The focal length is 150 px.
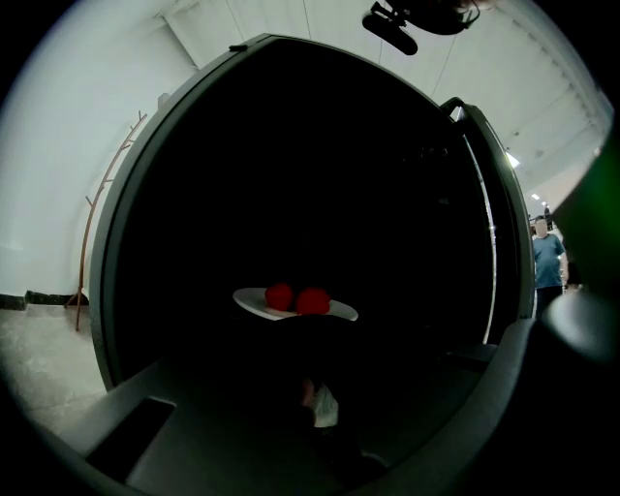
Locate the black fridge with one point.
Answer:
(112, 290)

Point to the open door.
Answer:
(492,242)

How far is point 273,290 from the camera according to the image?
0.138 meters
